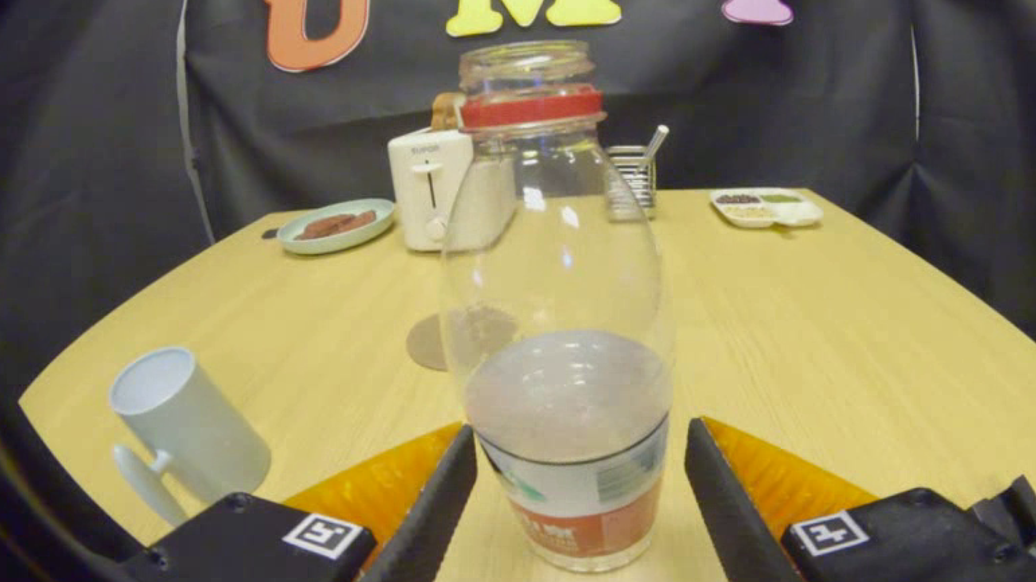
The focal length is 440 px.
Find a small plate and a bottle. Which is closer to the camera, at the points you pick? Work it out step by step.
Small plate: at (784, 206), depth ≈ 53.9 cm
Bottle: at (556, 316), depth ≈ 9.4 cm
Compare the depths: 9.4 < 53.9
Answer: bottle
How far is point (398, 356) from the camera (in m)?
0.310
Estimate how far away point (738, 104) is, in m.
0.754
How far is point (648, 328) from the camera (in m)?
0.104
